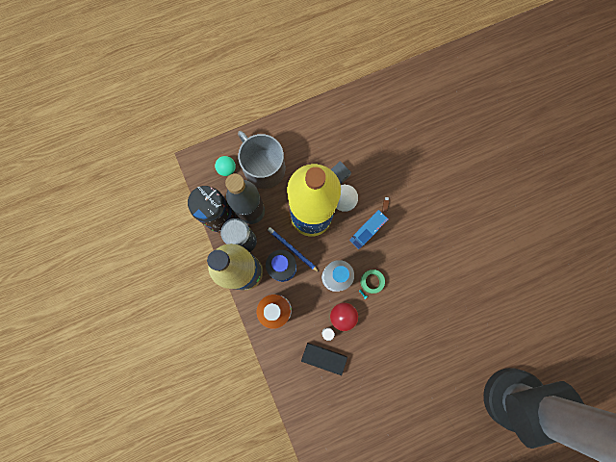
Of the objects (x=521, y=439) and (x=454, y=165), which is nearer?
(x=521, y=439)

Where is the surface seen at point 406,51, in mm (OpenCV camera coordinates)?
(378, -688, 1667)

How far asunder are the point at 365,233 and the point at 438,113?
35.0 cm

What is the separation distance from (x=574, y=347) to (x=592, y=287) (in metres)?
0.135

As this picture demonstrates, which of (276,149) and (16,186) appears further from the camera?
(16,186)

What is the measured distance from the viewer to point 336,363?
0.874 m

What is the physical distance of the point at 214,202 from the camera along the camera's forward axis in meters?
0.788

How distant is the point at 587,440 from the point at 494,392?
264mm

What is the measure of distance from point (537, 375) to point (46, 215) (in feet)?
5.227

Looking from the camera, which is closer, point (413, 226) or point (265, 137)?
point (265, 137)

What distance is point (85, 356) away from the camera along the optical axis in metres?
1.482

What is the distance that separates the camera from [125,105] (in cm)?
162.1

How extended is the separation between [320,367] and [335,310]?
0.119 m

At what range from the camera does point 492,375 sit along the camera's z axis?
2.916ft

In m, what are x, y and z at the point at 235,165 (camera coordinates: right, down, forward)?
(-0.157, -0.142, 0.937)

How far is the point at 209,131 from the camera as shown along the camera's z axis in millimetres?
1609

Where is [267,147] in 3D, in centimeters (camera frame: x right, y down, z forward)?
(-8.9, -18.1, 94.4)

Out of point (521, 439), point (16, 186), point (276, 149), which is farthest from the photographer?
point (16, 186)

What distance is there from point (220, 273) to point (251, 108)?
1.076 meters

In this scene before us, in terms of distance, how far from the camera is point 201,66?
164.8cm

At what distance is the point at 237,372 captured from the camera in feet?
4.857

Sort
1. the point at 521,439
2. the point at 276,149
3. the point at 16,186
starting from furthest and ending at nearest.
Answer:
1. the point at 16,186
2. the point at 276,149
3. the point at 521,439

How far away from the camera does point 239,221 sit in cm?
80.3
